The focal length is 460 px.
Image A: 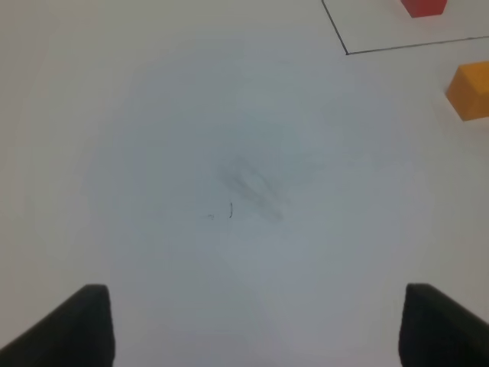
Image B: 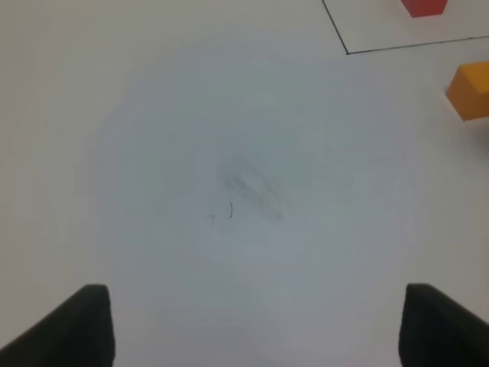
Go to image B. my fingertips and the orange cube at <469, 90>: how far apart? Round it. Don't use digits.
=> forty centimetres
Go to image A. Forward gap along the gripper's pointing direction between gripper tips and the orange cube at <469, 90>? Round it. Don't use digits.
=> thirty-four centimetres
